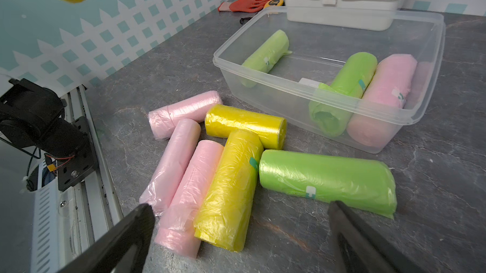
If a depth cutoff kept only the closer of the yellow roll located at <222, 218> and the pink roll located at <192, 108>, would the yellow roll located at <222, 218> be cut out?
no
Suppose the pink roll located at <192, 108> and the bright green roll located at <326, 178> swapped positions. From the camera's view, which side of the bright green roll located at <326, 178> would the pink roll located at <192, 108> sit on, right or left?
right
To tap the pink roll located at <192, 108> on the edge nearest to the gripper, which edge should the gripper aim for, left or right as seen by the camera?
right
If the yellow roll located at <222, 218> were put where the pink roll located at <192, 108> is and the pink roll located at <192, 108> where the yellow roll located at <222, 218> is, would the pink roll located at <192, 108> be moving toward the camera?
yes
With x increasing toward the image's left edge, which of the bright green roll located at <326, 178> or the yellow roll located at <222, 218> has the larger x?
the yellow roll
